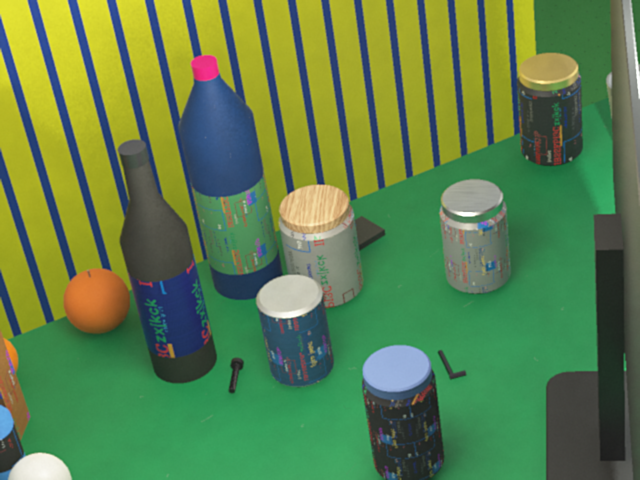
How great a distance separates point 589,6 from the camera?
3.510m

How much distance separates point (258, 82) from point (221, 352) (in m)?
0.592

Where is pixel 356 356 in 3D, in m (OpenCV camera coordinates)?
(0.042, 0.134, 1.656)

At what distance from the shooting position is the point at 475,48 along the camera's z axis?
2313 mm

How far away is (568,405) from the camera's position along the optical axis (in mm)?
1532

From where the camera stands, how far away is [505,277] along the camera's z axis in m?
1.714

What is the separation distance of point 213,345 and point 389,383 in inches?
12.69

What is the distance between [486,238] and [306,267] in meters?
0.213

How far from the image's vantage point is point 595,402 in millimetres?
1530

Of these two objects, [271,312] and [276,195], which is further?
[276,195]

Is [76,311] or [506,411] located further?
[76,311]

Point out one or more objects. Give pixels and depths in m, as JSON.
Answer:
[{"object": "jar", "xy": [550, 109], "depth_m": 1.851}]

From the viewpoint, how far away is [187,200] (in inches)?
86.74

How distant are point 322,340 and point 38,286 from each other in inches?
27.62

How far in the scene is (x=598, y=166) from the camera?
1.895 meters

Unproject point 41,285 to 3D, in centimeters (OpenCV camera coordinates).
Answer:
(-41.8, 6.8, 215.8)

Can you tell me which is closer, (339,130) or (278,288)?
(278,288)

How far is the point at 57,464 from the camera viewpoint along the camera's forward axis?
4.909 ft
